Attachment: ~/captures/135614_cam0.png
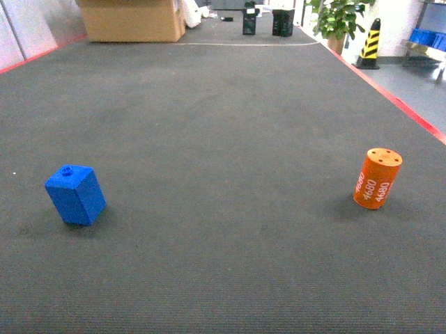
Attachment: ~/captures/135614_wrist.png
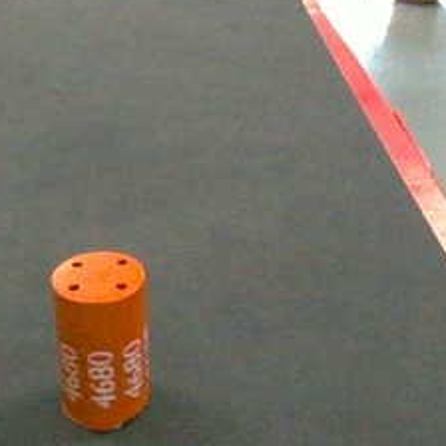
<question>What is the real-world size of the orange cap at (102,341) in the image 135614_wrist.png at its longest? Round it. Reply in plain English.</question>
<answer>close to 0.09 m</answer>
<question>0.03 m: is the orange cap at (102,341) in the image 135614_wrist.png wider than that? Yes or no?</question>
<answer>Yes.</answer>
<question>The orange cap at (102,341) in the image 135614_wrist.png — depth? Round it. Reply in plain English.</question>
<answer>The orange cap at (102,341) in the image 135614_wrist.png sits about 0.38 m away.</answer>
